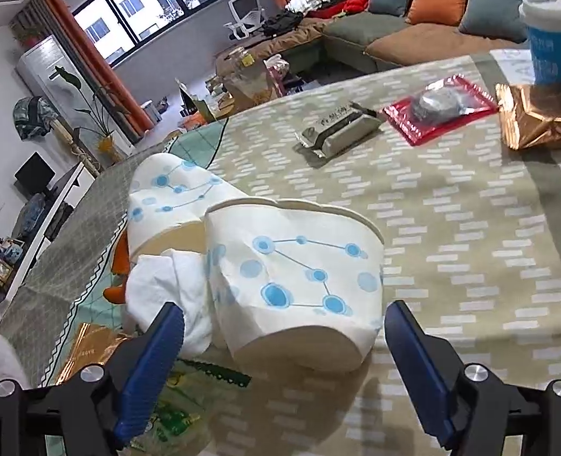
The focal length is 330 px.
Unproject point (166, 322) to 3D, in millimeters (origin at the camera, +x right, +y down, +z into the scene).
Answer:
(-36, 30, 97)

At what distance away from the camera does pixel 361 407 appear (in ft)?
0.36

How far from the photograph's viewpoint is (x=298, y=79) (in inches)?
50.13

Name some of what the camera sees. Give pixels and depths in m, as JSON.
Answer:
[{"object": "table", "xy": [531, 259], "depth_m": 0.111}, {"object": "crushed paper cup", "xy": [296, 275], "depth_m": 0.115}]

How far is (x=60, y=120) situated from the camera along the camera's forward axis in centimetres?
248.8

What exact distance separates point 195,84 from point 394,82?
13.573 feet

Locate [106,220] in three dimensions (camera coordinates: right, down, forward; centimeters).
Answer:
(-18.9, -0.7, 32.5)

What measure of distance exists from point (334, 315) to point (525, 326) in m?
0.07

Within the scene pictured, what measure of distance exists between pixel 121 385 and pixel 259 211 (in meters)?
0.09

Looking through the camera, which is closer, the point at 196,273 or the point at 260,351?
the point at 260,351

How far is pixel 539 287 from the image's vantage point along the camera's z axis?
101mm

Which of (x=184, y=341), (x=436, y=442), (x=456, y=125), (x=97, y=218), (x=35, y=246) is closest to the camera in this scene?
(x=436, y=442)

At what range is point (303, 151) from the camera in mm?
248

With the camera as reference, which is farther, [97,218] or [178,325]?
[97,218]

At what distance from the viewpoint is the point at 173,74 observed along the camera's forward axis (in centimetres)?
394.0

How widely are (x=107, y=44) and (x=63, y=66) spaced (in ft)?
4.49

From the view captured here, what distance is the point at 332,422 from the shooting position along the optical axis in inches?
4.29

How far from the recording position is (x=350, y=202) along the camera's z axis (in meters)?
0.19
